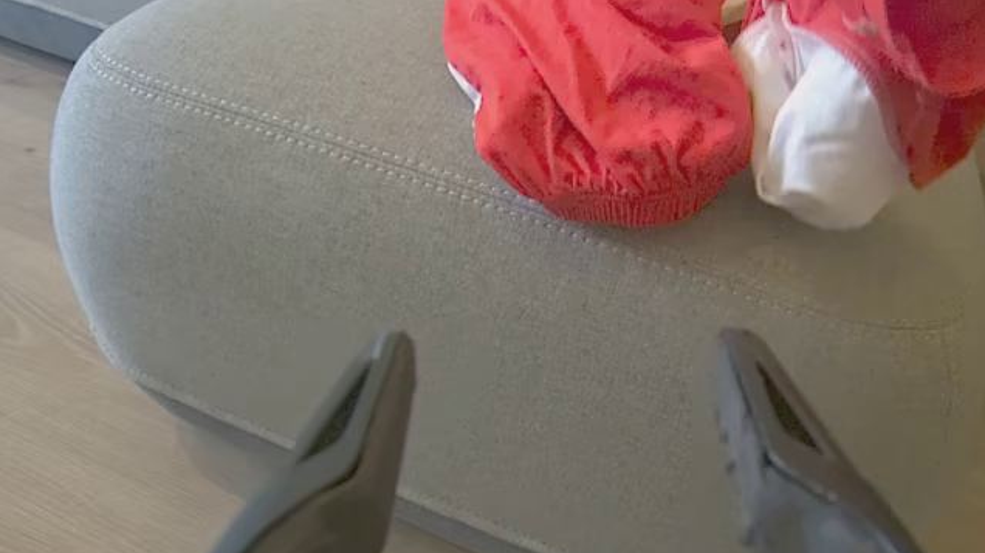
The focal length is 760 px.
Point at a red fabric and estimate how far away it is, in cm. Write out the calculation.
Pixel: (583, 39)
Edge pixels: (451, 65), (732, 59)
Apparent span = √((732 - 451)² + (65 - 59)²) = 281 px
Actual span ≈ 13.9 cm
Distance = focal length · actual span / apparent span = 760 · 13.9 / 281 = 37.6 cm
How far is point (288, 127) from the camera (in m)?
0.393
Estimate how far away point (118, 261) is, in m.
0.451
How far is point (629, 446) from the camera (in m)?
0.391
